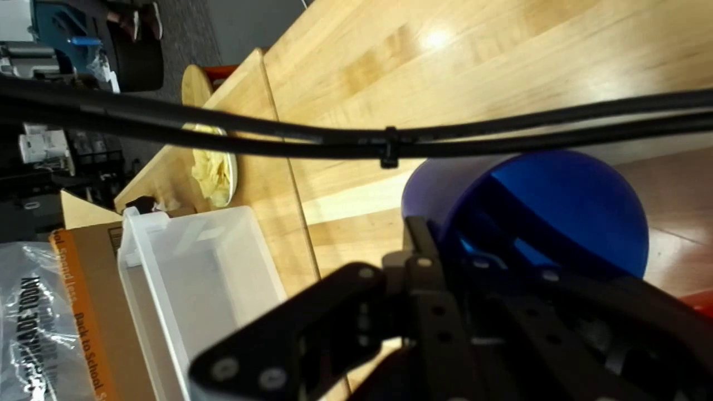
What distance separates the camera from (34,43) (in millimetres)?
4870

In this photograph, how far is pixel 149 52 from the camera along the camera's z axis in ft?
12.511

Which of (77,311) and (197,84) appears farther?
(197,84)

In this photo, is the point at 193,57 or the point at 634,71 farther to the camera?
the point at 193,57

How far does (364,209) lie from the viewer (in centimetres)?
39.1

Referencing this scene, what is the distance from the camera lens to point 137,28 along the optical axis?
3.632 m

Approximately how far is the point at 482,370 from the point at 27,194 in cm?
588.1

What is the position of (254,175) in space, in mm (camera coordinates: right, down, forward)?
(-141, -35, 563)

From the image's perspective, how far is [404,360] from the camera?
8.8 centimetres

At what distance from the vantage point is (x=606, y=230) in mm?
177

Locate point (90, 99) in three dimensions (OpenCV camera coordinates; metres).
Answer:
(-0.070, -0.027, 0.107)

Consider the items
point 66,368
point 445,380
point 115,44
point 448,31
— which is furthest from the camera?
point 115,44

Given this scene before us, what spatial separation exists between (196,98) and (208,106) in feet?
3.478

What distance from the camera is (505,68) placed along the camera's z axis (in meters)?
0.249

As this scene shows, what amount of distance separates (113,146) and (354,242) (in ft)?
18.623

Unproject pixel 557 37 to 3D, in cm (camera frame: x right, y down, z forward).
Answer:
(10.8, -8.8, 22.1)

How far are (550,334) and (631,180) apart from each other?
0.533ft

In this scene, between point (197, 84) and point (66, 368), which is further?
point (197, 84)

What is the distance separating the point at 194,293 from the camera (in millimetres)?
506

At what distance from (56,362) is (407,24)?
2.482ft

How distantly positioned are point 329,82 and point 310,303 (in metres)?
0.317

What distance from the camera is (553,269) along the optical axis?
120 mm

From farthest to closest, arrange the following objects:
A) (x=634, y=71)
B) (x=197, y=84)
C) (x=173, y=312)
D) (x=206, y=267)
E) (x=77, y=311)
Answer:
1. (x=197, y=84)
2. (x=77, y=311)
3. (x=206, y=267)
4. (x=173, y=312)
5. (x=634, y=71)
